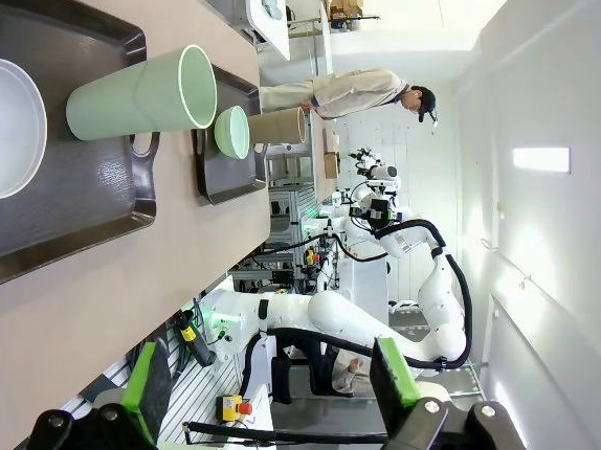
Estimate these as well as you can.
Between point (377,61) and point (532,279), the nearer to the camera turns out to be point (532,279).
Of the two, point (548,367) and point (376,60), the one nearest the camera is point (548,367).
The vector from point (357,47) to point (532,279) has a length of 9.4 feet.
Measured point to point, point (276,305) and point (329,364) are 7.7 feet apart.
